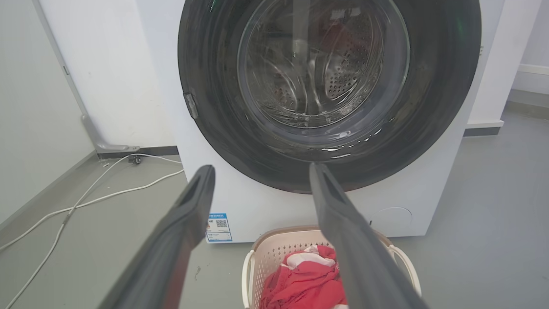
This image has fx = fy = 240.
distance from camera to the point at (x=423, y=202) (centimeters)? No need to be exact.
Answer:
58
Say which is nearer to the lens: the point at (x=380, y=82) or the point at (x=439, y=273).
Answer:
point at (x=380, y=82)
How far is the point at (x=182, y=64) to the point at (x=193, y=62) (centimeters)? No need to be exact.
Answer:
2
